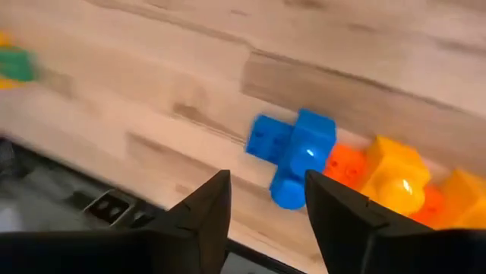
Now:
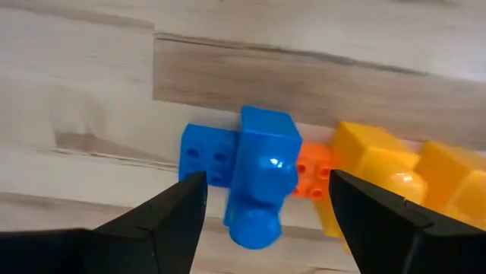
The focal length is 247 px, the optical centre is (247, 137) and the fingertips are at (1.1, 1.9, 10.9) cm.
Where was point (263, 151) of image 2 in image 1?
[305, 143]
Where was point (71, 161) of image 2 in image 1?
[179, 124]
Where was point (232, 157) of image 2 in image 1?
[285, 143]
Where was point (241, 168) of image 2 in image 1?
[289, 152]
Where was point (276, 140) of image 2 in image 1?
[316, 137]
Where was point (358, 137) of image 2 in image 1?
[383, 149]
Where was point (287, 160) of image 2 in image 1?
[320, 153]
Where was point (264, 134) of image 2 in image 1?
[310, 131]
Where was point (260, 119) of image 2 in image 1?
[311, 120]
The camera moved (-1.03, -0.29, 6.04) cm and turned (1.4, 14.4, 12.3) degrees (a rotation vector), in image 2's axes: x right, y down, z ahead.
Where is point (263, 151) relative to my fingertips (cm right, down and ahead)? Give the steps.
Match in image 1: (305, 143)
Lens distortion: small
Without the rotation = (305, 143) rotated by (-1.4, -14.4, -12.3) degrees = (243, 143)
Shift in x = 243 − 263 = -20 px
Pixels from centre = 243 − 247 = -4 px
Depth = (focal length × move right − pixels from centre × move ahead) / shift = (247 × (-1.03) − (-4) × 6.04) / (-20) = (-254.41 − (-24.16)) / (-20) = -230.25 / (-20) = 11.5 cm
Right of the camera = (x − centre x) × depth / focal length = (263 − 247) × 11.5 / 247 = 0.7 cm
Down from the camera = (y − centre y) × depth / focal length = (151 − 137) × 11.5 / 247 = 0.7 cm
From the fingertips = (right, down, depth) − fingertips = (0.7, 0.7, 11.5) − (1.1, 1.9, 10.9) = (-0.4, -1.2, 0.6) cm
Between the fingers? maybe
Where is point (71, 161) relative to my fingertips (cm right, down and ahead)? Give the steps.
Match in image 1: (179, 124)
Lens distortion: small
Without the rotation = (179, 124) rotated by (-1.4, -14.4, -12.3) degrees = (105, 153)
Shift in x = 105 − 71 = 34 px
Pixels from centre = 105 − 247 = -142 px
Depth = (focal length × move right − pixels from centre × move ahead) / shift = (247 × (-1.03) − (-142) × 6.04) / 34 = (-254.41 − (-857.68)) / 34 = 603.27 / 34 = 17.7 cm
Right of the camera ≈ -12.8 cm
Down from the camera ≈ 1.8 cm
From the fingertips = (right, down, depth) − fingertips = (-12.8, 1.8, 17.7) − (1.1, 1.9, 10.9) = (-13.9, -0.1, 6.8) cm
Between the fingers? no
